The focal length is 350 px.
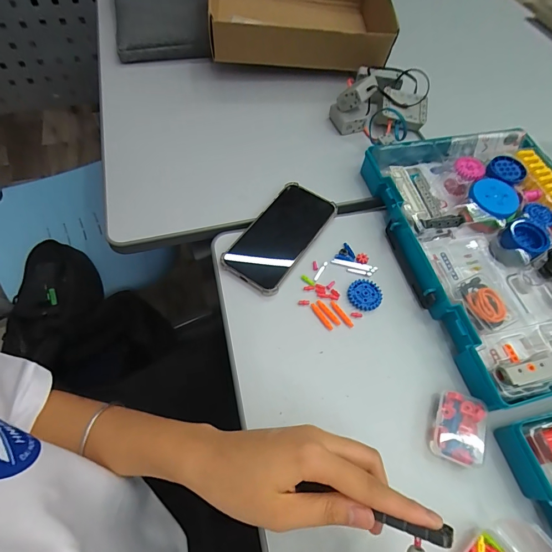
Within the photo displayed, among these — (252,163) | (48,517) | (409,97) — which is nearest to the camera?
(48,517)

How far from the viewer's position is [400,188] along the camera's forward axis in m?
0.47

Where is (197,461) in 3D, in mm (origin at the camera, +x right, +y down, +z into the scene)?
(-57, 133, 249)

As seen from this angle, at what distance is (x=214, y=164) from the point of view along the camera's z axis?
81.4 centimetres

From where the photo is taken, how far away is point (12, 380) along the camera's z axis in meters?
0.32

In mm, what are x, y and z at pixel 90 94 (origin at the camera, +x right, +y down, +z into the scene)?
(-578, -564, 1080)

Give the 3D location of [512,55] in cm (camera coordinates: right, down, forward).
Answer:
(59.3, -55.3, 87.0)

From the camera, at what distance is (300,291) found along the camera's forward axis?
0.42 m

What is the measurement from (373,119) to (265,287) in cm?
34.8

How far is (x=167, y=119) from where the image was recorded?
2.359 ft

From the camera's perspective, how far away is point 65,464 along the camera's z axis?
246mm

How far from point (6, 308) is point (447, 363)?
701 millimetres

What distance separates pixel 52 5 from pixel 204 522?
1194 millimetres

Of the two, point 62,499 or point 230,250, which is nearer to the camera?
point 62,499

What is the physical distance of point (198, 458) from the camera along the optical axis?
0.819 ft

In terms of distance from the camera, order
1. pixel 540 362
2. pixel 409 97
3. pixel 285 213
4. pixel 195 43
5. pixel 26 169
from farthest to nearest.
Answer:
1. pixel 26 169
2. pixel 195 43
3. pixel 409 97
4. pixel 285 213
5. pixel 540 362

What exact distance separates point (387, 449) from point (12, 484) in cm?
30.2

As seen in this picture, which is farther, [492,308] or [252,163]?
[252,163]

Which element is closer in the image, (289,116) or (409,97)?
(409,97)

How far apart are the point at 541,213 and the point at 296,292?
342mm

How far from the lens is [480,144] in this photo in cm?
51.2

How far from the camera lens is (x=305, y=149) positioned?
2.452 ft

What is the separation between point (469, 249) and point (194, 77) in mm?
550
